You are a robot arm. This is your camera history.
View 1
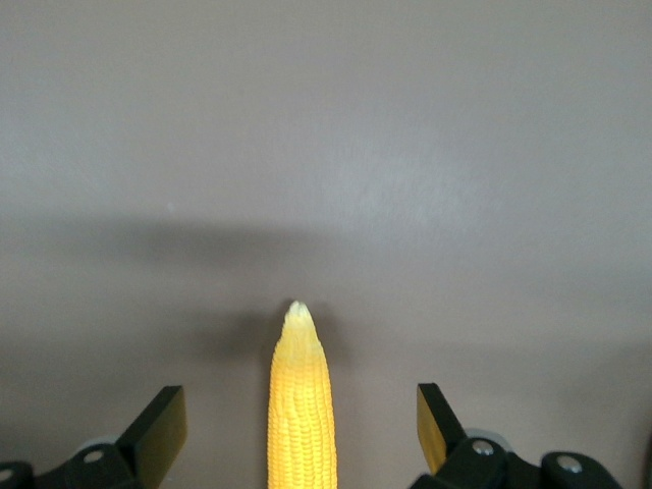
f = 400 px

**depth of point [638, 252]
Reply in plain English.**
The camera is 0.304 metres from point [638, 252].

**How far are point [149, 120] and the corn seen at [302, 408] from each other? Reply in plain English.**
Looks like 0.224 metres.

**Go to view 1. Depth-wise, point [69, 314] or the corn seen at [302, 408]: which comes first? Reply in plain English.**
The corn seen at [302, 408] is the nearer one.

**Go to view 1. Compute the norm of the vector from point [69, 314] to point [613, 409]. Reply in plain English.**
Just about 0.430 metres.

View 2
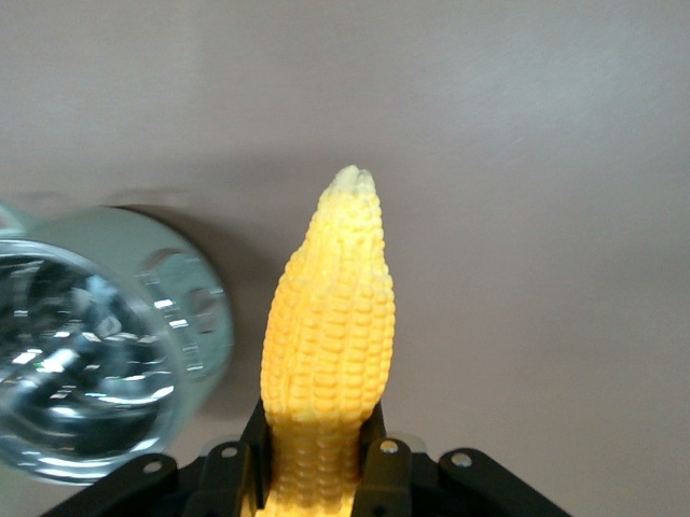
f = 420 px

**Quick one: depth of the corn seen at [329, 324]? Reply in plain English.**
It's roughly 0.129 metres from the lens.

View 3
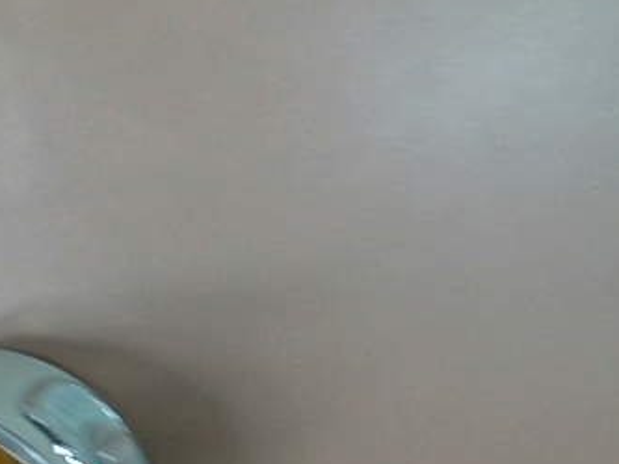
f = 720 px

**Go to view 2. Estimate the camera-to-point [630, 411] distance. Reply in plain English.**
Its depth is about 0.453 metres.

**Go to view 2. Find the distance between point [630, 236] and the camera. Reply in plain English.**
Roughly 0.396 metres from the viewpoint.

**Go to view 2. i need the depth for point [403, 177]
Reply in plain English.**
Point [403, 177] sits about 0.398 metres away.

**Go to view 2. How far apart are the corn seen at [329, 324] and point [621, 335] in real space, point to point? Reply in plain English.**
Looks like 0.417 metres.

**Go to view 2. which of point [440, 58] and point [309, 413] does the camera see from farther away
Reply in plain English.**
Point [440, 58], it's more distant.

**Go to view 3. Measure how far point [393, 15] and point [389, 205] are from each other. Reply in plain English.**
~0.125 metres

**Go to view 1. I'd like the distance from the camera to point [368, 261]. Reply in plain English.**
Looks like 0.299 metres.

